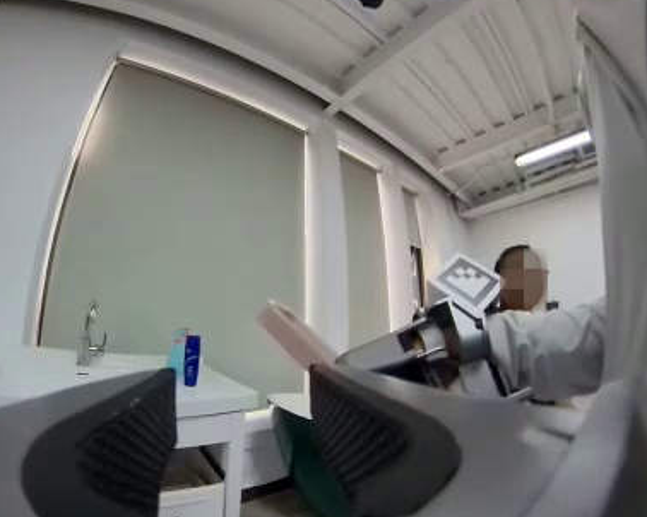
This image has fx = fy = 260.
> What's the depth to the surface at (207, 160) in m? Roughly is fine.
1.4 meters.
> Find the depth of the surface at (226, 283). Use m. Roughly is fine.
1.4 meters.
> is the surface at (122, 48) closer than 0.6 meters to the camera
No.
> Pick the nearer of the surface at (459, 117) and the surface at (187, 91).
The surface at (187, 91).
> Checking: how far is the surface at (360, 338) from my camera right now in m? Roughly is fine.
2.1 meters.
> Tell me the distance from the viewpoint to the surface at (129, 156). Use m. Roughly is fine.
1.1 meters.
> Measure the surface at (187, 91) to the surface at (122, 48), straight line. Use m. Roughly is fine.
0.5 meters.
